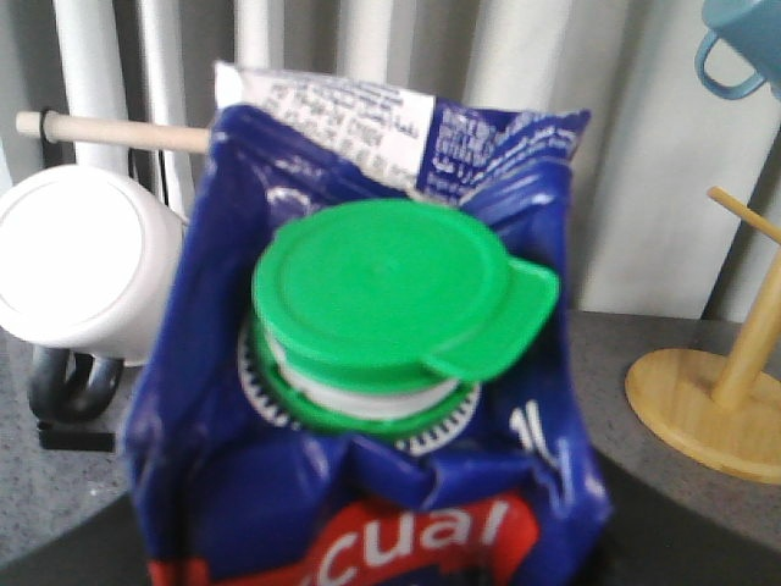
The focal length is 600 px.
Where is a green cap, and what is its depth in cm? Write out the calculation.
Position in the image: (383, 296)
Edge pixels: (253, 296), (557, 296)
Apparent size = 557 - 253 = 304 px
Physical size ≈ 3.4 cm
Depth = focal length * physical size / apparent size = 600 * 3.4 / 304 = 6.7 cm
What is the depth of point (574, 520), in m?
0.063
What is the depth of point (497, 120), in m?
0.085
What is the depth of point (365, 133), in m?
0.084
